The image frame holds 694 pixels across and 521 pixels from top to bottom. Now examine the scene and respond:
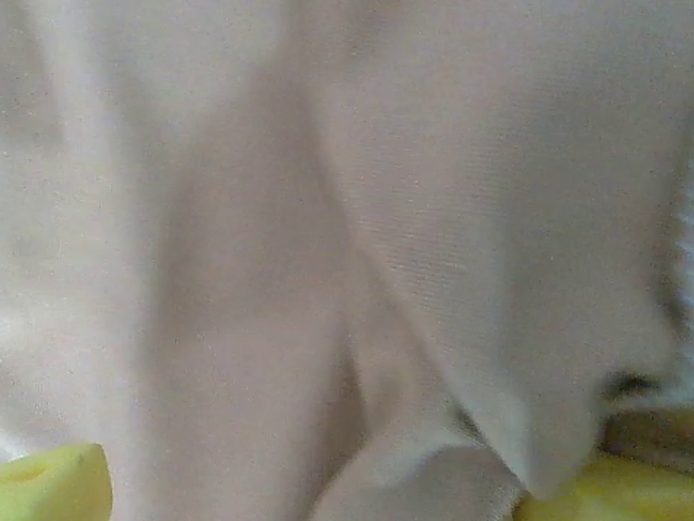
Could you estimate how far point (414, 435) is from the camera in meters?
0.082

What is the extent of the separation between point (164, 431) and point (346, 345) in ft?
0.159

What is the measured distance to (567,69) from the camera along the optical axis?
70mm

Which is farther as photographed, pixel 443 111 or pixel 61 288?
pixel 61 288

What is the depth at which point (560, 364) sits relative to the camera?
0.074 m

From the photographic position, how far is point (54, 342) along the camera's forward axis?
12.5 cm

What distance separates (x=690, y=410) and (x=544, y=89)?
1.77 inches

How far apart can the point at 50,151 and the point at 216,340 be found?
54 mm

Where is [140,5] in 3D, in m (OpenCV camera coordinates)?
(-0.039, -0.048, 0.103)

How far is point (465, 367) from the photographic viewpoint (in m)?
0.076

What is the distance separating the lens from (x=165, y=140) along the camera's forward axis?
10.7 cm

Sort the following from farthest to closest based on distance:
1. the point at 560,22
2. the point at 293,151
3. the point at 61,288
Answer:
the point at 61,288 > the point at 293,151 > the point at 560,22

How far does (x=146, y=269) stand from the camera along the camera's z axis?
114 mm

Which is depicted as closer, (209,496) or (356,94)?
(356,94)

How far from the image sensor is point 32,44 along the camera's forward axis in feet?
0.364

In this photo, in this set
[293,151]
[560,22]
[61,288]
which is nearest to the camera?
[560,22]

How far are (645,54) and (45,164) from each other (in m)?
0.110

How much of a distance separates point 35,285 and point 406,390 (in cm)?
8.9

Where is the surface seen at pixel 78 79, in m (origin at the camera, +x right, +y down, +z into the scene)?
(-0.054, -0.036, 0.110)

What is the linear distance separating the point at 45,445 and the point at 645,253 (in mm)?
132

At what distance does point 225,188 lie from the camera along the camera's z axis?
0.345ft

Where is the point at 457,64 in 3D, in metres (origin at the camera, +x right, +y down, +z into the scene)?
(0.015, -0.026, 0.077)

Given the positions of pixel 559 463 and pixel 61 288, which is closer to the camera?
pixel 559 463
